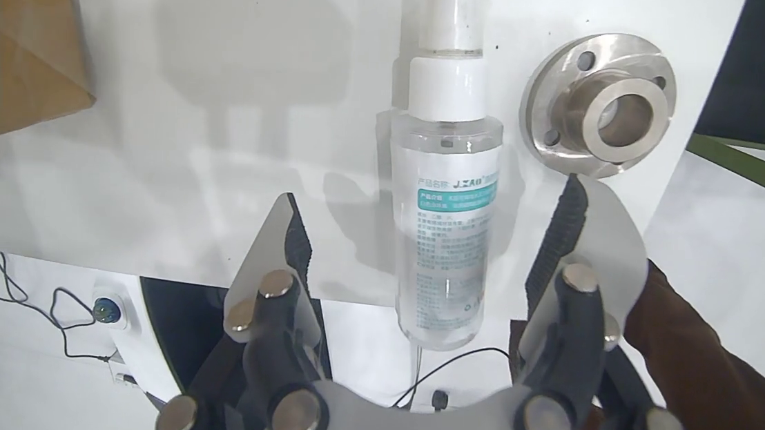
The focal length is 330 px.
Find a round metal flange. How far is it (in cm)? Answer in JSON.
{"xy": [599, 103], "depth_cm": 10.9}
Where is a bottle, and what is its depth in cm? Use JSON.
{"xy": [446, 143], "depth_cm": 10.3}
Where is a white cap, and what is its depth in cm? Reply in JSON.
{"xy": [449, 67], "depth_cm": 9.7}
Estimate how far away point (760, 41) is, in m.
0.468
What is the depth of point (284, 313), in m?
0.079
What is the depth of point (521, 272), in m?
0.168
